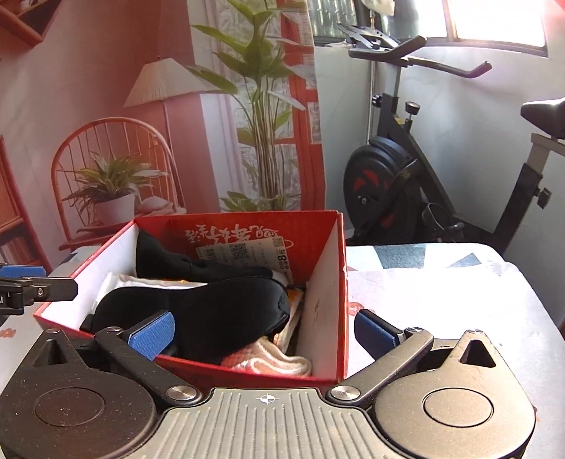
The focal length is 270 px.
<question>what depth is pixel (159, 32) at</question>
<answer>0.596 metres, roughly.</answer>
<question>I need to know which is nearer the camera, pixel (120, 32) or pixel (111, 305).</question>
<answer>Pixel (111, 305) is closer to the camera.</answer>
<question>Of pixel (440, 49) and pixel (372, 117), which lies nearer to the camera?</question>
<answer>Pixel (440, 49) is closer.</answer>
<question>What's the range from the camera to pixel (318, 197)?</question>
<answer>About 1.024 metres from the camera.</answer>
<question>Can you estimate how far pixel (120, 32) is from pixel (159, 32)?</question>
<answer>My estimate is 0.120 metres.</answer>
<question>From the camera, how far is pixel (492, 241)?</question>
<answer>Pixel (492, 241) sits about 0.644 metres away.</answer>
